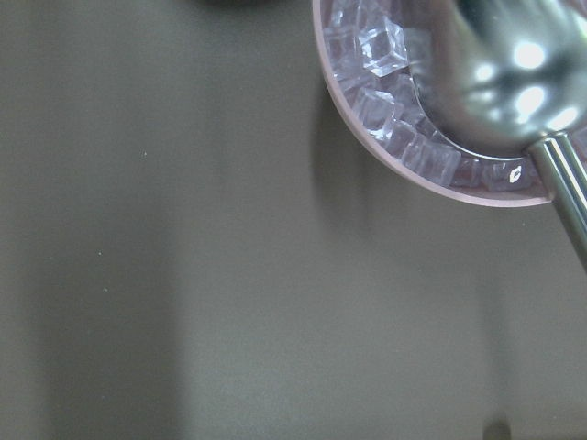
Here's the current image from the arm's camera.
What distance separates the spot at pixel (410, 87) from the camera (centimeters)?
24.3 cm
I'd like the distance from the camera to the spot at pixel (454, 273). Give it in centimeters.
31.2 cm
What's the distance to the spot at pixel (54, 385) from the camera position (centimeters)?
28.9 cm
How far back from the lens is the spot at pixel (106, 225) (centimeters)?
29.0 cm
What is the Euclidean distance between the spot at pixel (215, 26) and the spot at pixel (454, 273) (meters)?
0.246 m
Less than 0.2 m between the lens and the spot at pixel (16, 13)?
nope
